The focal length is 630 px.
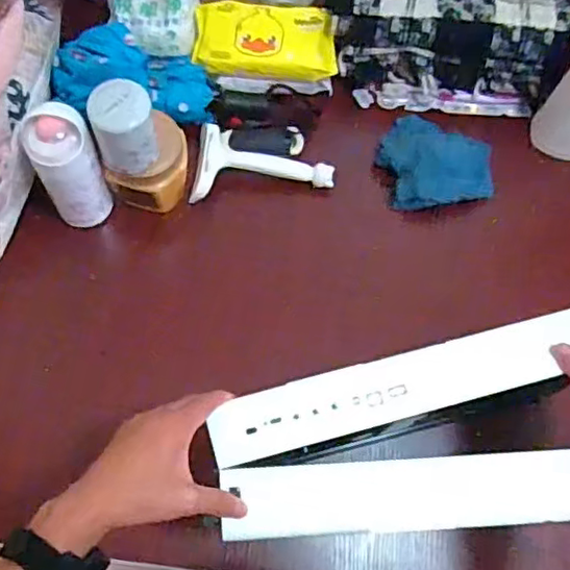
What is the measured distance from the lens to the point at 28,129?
0.638 metres

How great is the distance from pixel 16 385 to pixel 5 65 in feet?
1.190

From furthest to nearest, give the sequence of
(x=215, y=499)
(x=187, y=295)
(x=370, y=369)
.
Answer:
(x=187, y=295), (x=370, y=369), (x=215, y=499)

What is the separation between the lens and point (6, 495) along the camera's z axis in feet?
2.283

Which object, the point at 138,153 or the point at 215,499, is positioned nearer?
the point at 215,499

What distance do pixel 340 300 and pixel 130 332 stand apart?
0.914 feet

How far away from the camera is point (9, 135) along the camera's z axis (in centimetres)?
65.3

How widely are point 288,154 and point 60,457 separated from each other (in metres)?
0.473

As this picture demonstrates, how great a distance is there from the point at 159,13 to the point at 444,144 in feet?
1.309

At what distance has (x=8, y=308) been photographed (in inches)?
28.67

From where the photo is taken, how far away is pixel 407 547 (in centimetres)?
66.5

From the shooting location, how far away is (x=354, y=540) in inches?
26.06

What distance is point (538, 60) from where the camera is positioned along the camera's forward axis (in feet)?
2.634

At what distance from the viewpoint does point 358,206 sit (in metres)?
0.826

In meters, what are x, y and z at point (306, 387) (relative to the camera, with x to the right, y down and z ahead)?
(0.018, 0.089, 0.545)

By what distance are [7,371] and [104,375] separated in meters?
0.117

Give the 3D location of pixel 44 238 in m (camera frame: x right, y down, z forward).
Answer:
(-0.300, -0.058, 0.756)

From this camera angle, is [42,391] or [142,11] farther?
[142,11]

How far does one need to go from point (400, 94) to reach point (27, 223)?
51.3 cm

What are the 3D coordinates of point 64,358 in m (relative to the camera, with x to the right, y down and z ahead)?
(-0.275, 0.092, 0.756)

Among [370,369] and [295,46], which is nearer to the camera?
[370,369]

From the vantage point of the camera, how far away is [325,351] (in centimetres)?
83.7

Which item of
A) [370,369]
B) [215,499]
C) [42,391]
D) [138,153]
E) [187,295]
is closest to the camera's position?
[215,499]
